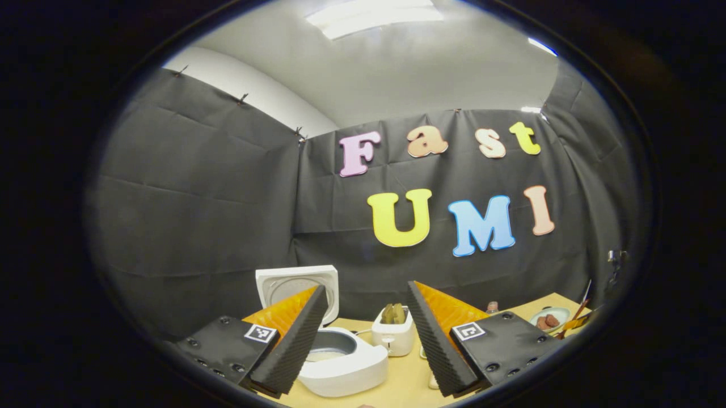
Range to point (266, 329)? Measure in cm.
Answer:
approx. 6.4 cm
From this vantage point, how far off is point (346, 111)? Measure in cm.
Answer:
approx. 275.1 cm
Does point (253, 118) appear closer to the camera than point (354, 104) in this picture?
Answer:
yes
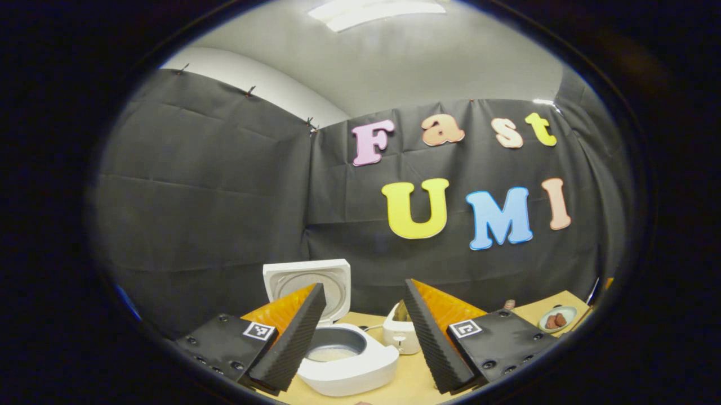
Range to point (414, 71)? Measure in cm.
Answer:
approx. 167.0 cm
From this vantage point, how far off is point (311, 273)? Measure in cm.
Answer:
approx. 44.9 cm
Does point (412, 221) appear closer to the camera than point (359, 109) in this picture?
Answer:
yes
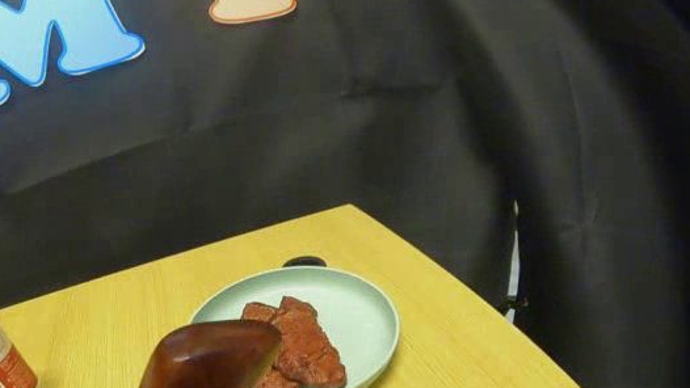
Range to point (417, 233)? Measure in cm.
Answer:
approx. 81.6 cm
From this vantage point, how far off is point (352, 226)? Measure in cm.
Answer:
approx. 58.5 cm
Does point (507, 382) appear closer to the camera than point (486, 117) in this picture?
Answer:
yes
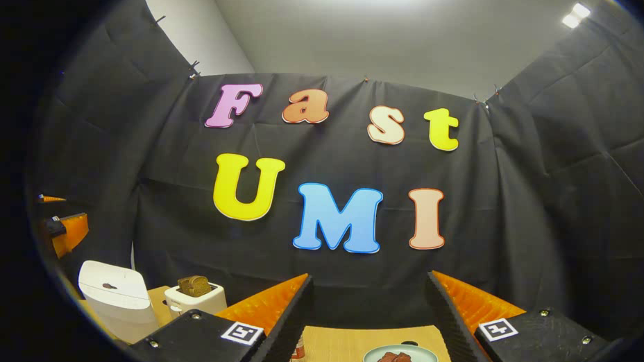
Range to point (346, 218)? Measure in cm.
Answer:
approx. 87.0 cm
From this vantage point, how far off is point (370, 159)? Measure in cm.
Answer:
approx. 94.3 cm
